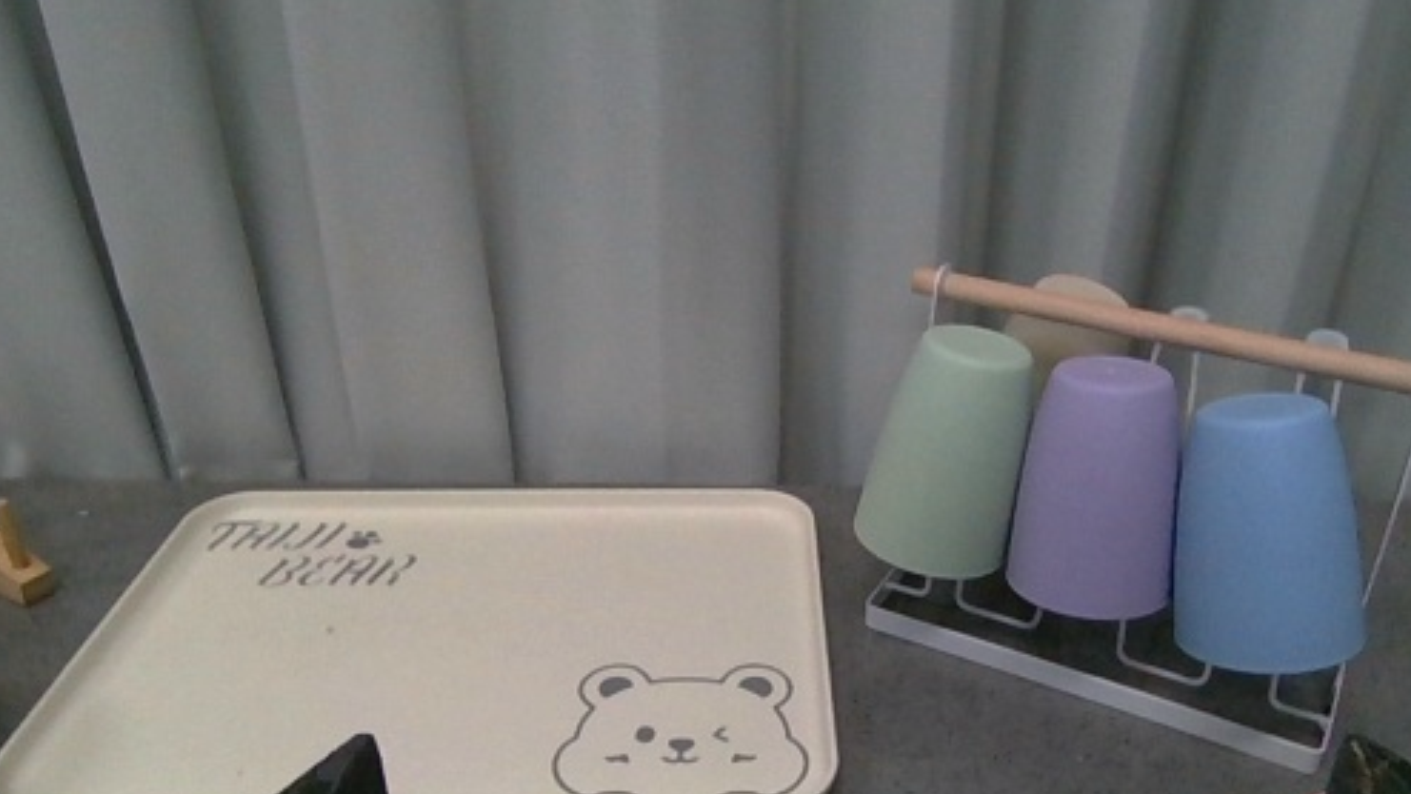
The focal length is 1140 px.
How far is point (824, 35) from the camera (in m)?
0.649
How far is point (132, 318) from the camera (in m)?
0.697
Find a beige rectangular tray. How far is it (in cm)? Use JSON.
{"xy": [552, 652], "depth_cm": 60.9}
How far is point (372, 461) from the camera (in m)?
0.758
